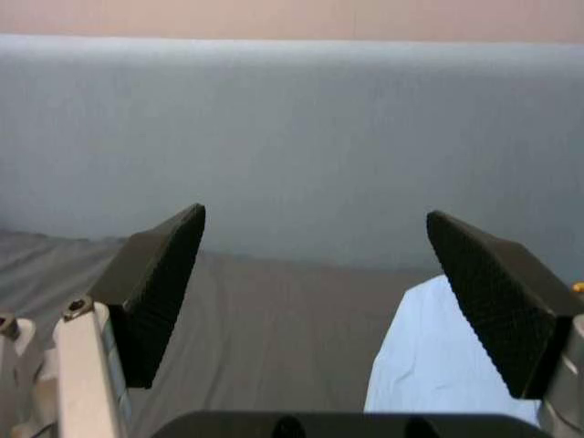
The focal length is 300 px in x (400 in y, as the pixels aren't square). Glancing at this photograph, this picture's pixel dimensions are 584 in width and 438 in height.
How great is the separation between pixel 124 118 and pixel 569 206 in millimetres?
975

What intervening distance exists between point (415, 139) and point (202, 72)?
0.454 m

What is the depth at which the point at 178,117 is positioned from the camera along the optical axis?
663 mm

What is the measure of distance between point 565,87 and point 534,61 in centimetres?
6.5

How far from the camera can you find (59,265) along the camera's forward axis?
619mm

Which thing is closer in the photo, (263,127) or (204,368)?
(204,368)

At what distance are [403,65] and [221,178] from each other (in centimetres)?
42.6

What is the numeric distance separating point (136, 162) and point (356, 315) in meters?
0.566

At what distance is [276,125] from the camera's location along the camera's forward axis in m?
0.644

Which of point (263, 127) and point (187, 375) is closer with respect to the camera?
point (187, 375)

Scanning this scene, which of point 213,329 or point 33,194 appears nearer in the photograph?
point 213,329

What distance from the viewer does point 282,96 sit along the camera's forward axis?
2.044 ft

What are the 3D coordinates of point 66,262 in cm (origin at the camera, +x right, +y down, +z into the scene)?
(-47.6, 6.7, 62.8)

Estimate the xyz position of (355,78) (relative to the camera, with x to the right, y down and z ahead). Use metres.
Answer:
(0.132, -0.212, 0.590)

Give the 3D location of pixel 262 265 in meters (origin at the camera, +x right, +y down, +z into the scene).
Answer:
(-0.056, 0.069, 0.618)

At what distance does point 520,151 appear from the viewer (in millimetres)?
590

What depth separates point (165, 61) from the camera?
621mm

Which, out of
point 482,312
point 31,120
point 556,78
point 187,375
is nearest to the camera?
point 482,312

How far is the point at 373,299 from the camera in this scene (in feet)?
1.719

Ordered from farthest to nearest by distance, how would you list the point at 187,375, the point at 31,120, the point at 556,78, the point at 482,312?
the point at 31,120
the point at 556,78
the point at 187,375
the point at 482,312

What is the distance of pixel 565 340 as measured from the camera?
0.242 feet

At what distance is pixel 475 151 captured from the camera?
0.601m

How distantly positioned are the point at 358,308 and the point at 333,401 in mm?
155
